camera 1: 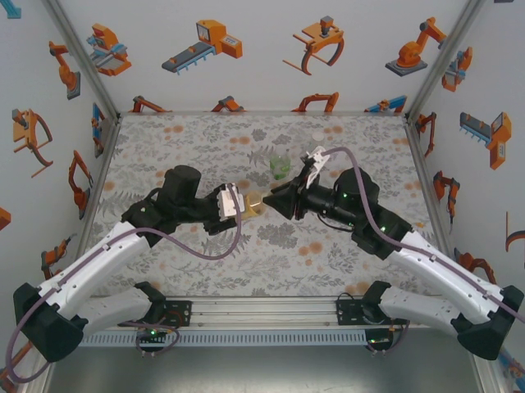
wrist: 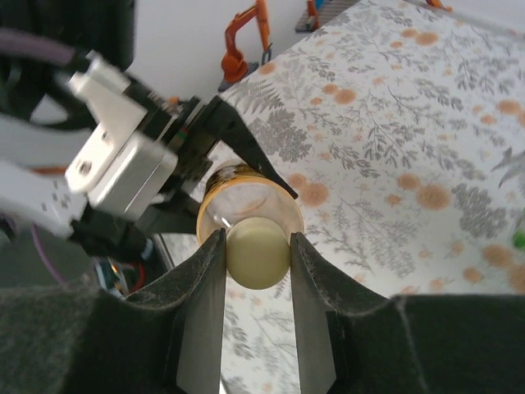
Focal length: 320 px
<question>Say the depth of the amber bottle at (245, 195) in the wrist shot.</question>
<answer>172 millimetres</answer>
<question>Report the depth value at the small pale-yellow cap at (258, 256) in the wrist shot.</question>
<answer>108 millimetres</answer>
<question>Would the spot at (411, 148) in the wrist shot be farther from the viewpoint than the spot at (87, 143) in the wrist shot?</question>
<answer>yes</answer>
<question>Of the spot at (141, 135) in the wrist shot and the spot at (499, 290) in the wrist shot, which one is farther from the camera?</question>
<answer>the spot at (499, 290) in the wrist shot</answer>
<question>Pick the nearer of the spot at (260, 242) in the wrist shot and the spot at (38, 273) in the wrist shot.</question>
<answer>the spot at (260, 242) in the wrist shot</answer>
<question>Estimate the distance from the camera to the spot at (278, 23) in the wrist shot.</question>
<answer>778 millimetres</answer>
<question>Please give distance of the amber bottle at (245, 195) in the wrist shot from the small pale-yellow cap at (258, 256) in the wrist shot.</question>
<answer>67 millimetres</answer>
